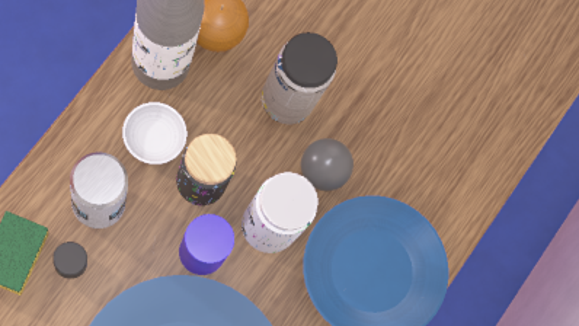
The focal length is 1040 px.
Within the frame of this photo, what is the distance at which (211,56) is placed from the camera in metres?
1.370

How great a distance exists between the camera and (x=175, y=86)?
4.425 feet

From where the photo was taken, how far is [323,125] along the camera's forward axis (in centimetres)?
137.3

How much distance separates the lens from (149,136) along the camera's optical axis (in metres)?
1.323

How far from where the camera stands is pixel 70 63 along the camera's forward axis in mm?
1959

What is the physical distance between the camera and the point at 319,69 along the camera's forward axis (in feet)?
4.030

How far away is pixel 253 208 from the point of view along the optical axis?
3.985 ft

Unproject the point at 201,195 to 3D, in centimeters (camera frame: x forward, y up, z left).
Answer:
(125.9, -3.9, 10.6)

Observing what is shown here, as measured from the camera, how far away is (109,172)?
118.1cm

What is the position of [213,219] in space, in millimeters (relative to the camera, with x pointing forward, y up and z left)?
(1222, -66, 90)

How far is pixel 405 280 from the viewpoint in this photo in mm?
1334

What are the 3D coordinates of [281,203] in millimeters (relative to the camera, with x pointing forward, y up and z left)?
(1184, -45, 9)
